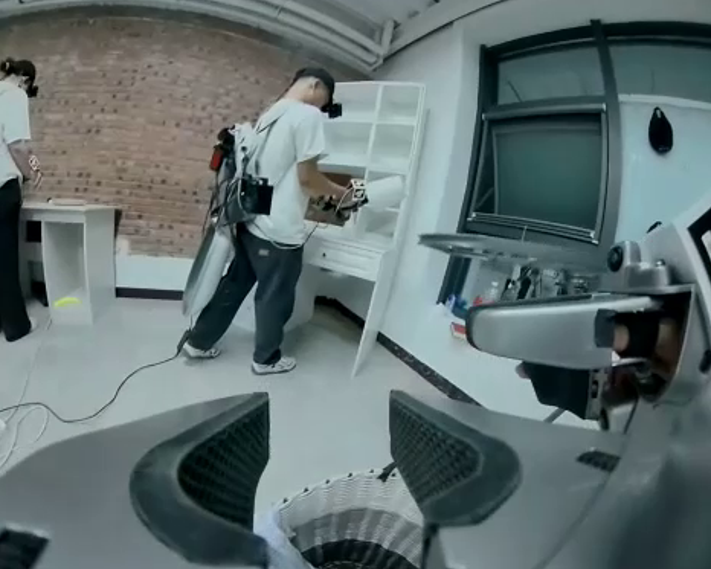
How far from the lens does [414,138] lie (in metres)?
1.285

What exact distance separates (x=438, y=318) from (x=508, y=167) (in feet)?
3.958

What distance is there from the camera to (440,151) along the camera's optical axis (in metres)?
1.391

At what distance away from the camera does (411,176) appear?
1.363 m

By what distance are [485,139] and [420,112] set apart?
21.15 inches

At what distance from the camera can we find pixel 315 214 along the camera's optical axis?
2.082m

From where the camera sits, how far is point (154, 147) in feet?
3.883

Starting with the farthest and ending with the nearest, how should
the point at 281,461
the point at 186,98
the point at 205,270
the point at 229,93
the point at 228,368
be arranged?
the point at 229,93 > the point at 186,98 > the point at 228,368 > the point at 205,270 > the point at 281,461

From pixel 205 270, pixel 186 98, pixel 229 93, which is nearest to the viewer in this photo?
pixel 205 270

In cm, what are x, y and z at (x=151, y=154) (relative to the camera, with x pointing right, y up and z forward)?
(-149.7, 97.6, 118.9)

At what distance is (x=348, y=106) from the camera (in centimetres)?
153.2

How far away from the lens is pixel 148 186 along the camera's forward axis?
1251mm

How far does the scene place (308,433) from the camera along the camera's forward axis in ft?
2.709

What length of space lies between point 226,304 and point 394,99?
1.691 metres

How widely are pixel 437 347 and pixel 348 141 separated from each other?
155.0 cm

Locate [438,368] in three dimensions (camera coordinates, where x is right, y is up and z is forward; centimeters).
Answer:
(51.3, -51.2, 135.9)

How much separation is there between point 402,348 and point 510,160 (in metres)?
1.559

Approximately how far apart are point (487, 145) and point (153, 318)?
2.634 m

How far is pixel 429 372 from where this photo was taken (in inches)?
55.05

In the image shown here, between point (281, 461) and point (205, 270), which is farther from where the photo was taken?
point (205, 270)

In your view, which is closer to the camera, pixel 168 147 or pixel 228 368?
pixel 228 368

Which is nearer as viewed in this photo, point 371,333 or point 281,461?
point 281,461

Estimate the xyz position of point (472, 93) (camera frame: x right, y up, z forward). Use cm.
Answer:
(88.1, 135.0, 130.2)
